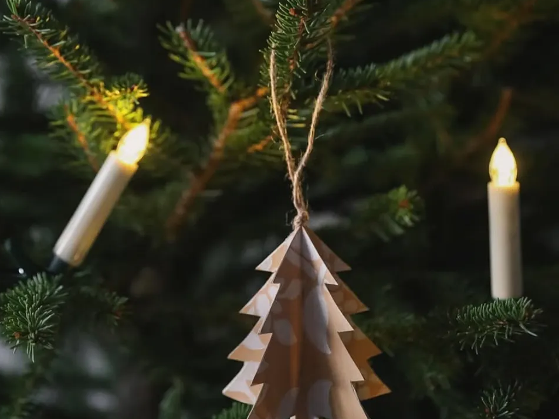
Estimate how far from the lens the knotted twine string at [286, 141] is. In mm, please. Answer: about 516 mm
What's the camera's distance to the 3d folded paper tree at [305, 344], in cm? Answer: about 52.3 cm
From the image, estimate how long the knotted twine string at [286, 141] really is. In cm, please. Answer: about 7.3 cm
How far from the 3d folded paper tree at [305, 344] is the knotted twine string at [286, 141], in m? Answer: about 0.082 m
